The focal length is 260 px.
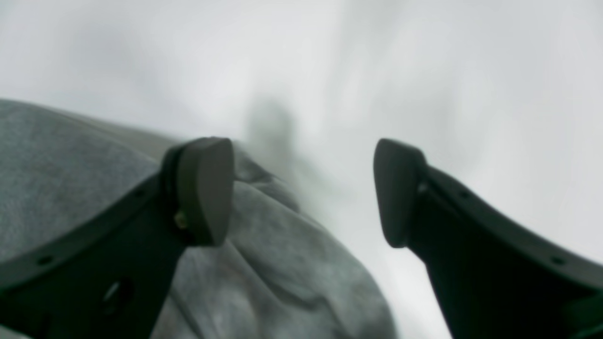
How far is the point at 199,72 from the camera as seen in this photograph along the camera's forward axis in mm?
183

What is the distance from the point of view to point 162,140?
17.7 centimetres

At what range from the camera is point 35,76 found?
18.1 centimetres

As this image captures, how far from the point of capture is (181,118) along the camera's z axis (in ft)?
0.587

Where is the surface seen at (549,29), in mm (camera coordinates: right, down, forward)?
(188, -107, 193)

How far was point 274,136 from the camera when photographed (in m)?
0.179

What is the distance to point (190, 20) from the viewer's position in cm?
18.7

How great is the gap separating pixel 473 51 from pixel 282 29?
141mm

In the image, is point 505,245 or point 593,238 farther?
point 593,238

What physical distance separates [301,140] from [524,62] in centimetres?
17.5

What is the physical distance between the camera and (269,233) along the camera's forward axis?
132 millimetres

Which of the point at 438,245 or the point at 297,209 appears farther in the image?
the point at 297,209

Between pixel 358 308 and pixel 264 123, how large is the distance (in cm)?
12.6

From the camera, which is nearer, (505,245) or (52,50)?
(505,245)

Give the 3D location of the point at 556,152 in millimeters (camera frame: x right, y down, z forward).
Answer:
(180, -12, 180)

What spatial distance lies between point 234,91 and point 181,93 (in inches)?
1.46

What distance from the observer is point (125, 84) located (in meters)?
0.181

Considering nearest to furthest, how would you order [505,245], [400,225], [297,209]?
1. [505,245]
2. [400,225]
3. [297,209]

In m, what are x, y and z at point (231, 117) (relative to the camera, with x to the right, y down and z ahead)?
(-0.049, -0.037, 0.180)

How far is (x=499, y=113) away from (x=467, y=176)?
5.3 cm

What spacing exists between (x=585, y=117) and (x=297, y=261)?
231mm

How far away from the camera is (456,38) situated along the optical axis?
0.622 feet

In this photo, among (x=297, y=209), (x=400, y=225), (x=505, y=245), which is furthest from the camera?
(x=297, y=209)
